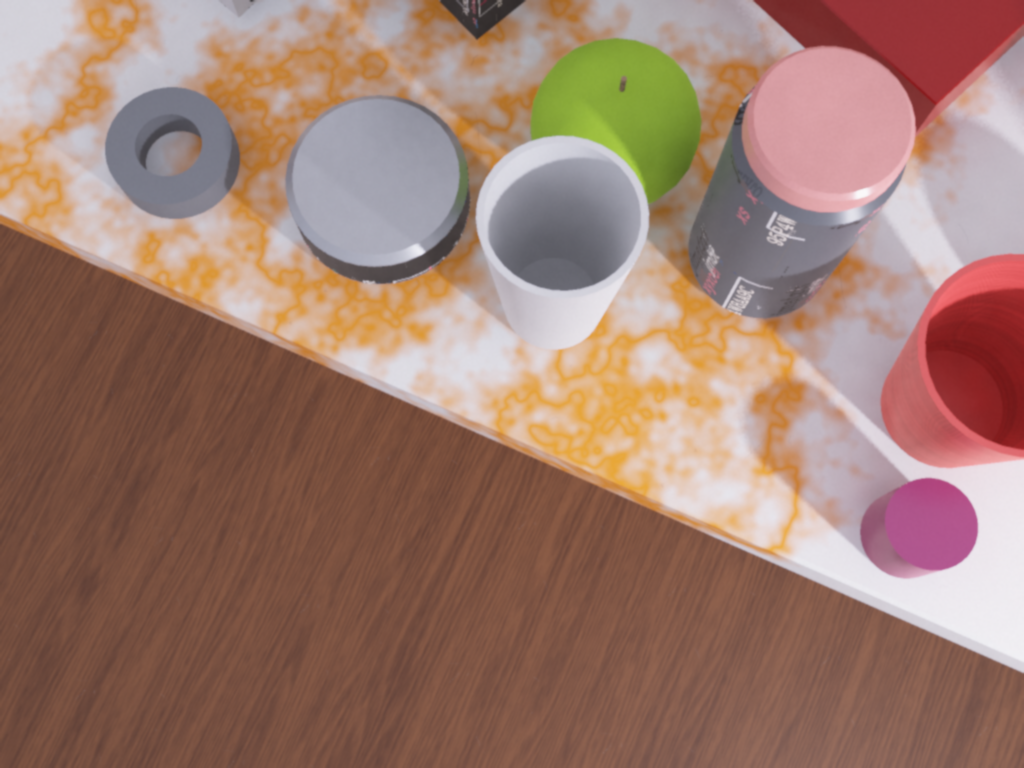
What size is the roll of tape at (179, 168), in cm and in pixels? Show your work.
Real span ≈ 6.4 cm
Edge pixels: (142, 94), (201, 212)
Apparent span = √((201 - 142)² + (212 - 94)²) = 132 px
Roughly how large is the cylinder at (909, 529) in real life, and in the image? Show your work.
Real span ≈ 5.1 cm
Edge pixels: (862, 543), (975, 511)
Apparent span = √((975 - 862)² + (543 - 511)²) = 117 px
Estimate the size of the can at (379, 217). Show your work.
Real span ≈ 8.7 cm
Edge pixels: (370, 96), (385, 283)
Apparent span = √((385 - 370)² + (283 - 96)²) = 188 px
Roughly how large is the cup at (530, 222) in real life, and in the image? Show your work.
Real span ≈ 6.6 cm
Edge pixels: (480, 192), (623, 279)
Apparent span = √((623 - 480)² + (279 - 192)²) = 167 px
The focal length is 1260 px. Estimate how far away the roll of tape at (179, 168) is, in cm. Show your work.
Depth = focal length × real span / apparent span = 1260 × 6.4 / 132 = 61.1 cm
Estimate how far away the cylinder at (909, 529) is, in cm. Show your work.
Depth = focal length × real span / apparent span = 1260 × 5.1 / 117 = 54.9 cm
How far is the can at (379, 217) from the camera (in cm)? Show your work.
Depth = focal length × real span / apparent span = 1260 × 8.7 / 188 = 58.3 cm
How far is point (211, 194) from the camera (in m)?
0.603
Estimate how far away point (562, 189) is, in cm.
53.8
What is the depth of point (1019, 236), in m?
0.611
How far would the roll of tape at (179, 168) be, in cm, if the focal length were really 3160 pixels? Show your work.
Depth = focal length × real span / apparent span = 3160 × 6.4 / 132 = 153.2 cm
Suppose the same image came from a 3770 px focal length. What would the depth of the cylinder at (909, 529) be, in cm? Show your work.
Depth = focal length × real span / apparent span = 3770 × 5.1 / 117 = 164.3 cm
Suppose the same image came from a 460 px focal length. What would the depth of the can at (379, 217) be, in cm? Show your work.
Depth = focal length × real span / apparent span = 460 × 8.7 / 188 = 21.3 cm
